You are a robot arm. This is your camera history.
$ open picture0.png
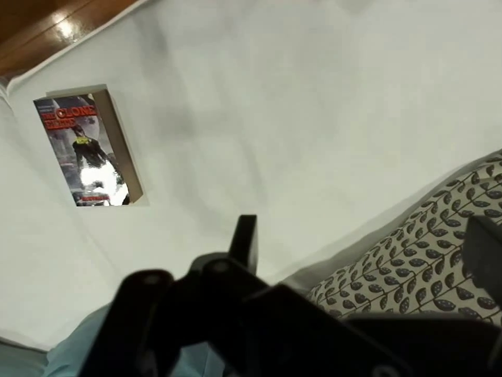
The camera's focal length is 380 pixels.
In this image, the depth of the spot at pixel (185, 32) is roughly 515 mm.
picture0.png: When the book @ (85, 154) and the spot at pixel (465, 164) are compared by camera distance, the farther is the book @ (85, 154).
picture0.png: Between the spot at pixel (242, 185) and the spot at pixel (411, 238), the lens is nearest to the spot at pixel (411, 238).
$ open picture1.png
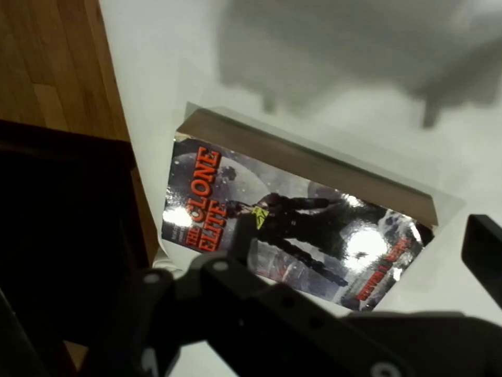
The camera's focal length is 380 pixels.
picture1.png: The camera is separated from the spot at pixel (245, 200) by 252 mm.
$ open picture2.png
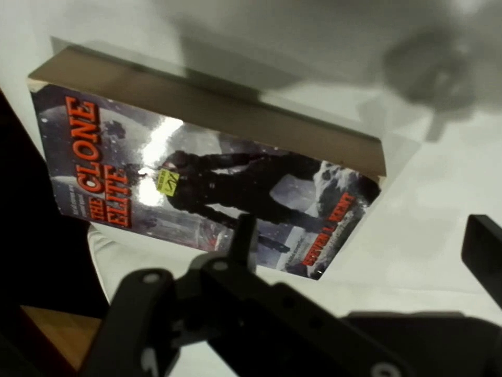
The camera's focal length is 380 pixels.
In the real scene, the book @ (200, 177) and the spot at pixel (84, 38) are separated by 92 mm, point to point.
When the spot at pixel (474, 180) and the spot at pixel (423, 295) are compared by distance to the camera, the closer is the spot at pixel (474, 180).
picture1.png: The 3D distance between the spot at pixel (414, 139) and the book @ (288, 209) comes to 93 mm.
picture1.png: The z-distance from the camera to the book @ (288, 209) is 247 mm.
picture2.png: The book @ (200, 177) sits 204 mm from the camera.
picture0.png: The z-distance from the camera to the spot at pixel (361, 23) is 453 mm.
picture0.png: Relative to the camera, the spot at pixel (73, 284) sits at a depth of 771 mm.
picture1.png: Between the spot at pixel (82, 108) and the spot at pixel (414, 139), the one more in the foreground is the spot at pixel (414, 139).
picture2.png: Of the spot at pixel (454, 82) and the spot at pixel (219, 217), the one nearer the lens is the spot at pixel (454, 82).
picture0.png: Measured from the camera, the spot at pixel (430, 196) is 516 mm away.
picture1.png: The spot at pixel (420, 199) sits 247 mm from the camera.
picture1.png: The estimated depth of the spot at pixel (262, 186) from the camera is 243 mm.
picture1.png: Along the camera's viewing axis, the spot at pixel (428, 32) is 203 mm out.
